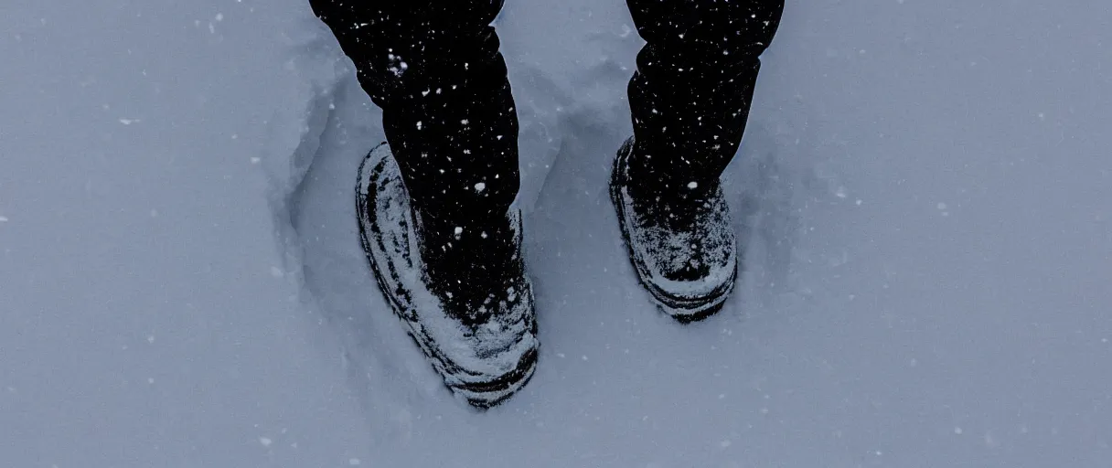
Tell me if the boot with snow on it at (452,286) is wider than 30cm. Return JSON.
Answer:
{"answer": false}
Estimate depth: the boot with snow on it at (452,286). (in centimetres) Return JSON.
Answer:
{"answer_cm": 101.3}
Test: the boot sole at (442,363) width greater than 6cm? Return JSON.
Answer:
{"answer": true}
